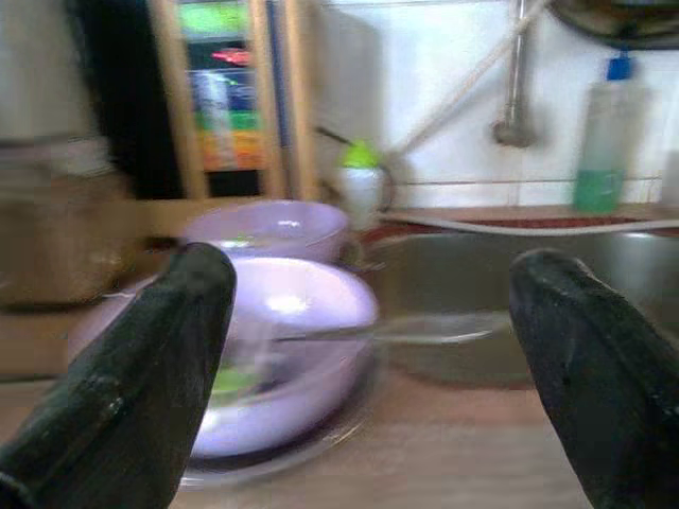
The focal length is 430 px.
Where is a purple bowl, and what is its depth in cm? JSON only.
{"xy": [308, 230], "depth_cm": 42.9}
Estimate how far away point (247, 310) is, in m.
0.287
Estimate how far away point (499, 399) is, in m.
0.254
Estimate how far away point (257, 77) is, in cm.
43.5
